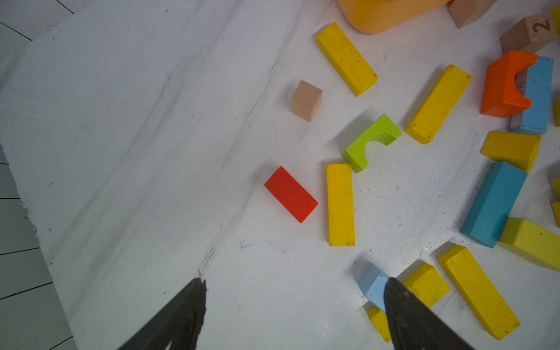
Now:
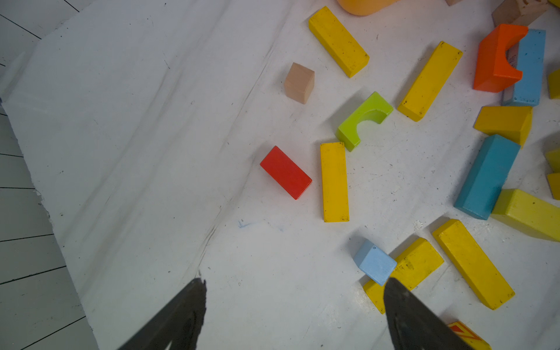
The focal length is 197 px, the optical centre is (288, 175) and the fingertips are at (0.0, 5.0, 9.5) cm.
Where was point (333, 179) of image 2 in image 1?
[339, 202]
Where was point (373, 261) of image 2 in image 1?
[378, 288]
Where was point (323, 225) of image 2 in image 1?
[327, 248]
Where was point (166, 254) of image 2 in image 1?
[162, 274]
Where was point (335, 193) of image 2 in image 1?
[341, 216]
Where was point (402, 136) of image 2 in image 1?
[410, 158]
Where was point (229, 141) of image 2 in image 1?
[231, 157]
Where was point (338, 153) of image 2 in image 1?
[345, 175]
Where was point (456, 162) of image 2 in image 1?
[463, 187]
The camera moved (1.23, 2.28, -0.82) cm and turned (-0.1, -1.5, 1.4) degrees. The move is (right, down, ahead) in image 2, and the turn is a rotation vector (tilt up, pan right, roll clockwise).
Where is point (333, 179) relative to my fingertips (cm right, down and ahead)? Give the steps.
In image 1: (339, 202)
Lens distortion: small, but non-square pixels can throw off triangulation
Estimated depth ≈ 23.8 cm
Right of the camera = (x − centre x) × depth ÷ focal length = (333 − 288) × 23.8 ÷ 197 = 5.4 cm
Down from the camera = (y − centre y) × depth ÷ focal length = (179 − 175) × 23.8 ÷ 197 = 0.5 cm
Offset = (right, down, depth) − fingertips = (5.4, 0.5, 23.8) − (0.0, 5.0, 9.5) = (5.4, -4.5, 14.3) cm
Is that point where the fingertips would close? no
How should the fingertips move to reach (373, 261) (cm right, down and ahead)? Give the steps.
In image 1: (378, 288)
Lens distortion: small
Corrected for the turn = (378, 288) rotated by (0.1, 1.5, -1.4) degrees = (387, 287)
Parallax in y = 287 − 261 = 26 px
Pixels from centre = 287 − 175 = 112 px
Depth = (focal length × move down − pixels from centre × move ahead) ÷ parallax = (197 × 2.28 − 112 × (-0.82)) ÷ 26 = (449.16 − (-91.84)) ÷ 26 = 541 ÷ 26 = 20.8 cm
Right of the camera ≈ 8.9 cm
Down from the camera ≈ 8.5 cm
Offset = (right, down, depth) − fingertips = (8.9, 8.5, 20.8) − (0.0, 5.0, 9.5) = (8.9, 3.5, 11.3) cm
Is that point where the fingertips would close? no
